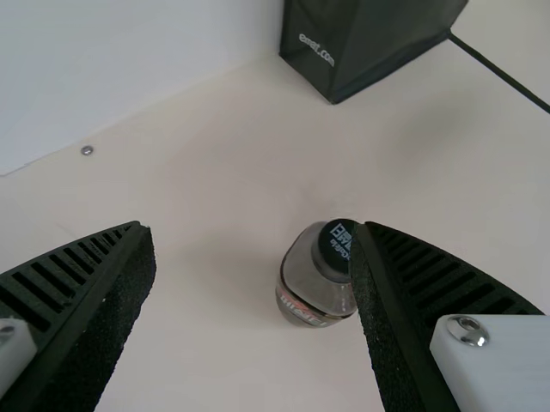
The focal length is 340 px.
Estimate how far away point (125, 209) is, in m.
0.390
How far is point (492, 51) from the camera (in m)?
0.569
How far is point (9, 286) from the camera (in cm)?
8.0
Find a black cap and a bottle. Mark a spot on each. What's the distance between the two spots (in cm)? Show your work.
Black cap: at (335, 236), depth ~ 21.6 cm
Bottle: at (314, 293), depth ~ 23.5 cm
Gap in the image plane ~ 4.4 cm
Depth gap = 23.5 - 21.6 = 1.9 cm
Total distance = sqrt(gap in the image plane**2 + depth gap**2) = sqrt(4.4**2 + 1.9**2) = 4.8 cm
